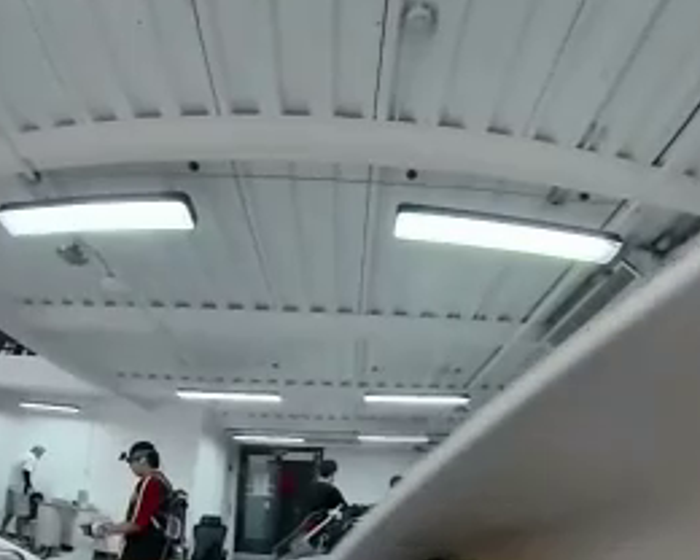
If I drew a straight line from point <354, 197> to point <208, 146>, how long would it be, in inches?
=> 32.4 in
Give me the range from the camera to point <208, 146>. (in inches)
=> 70.5 in
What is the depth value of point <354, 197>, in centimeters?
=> 228.8 cm
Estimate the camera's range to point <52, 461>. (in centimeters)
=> 409.3 cm
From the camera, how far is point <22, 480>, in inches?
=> 153.7 in
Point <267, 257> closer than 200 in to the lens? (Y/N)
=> Y
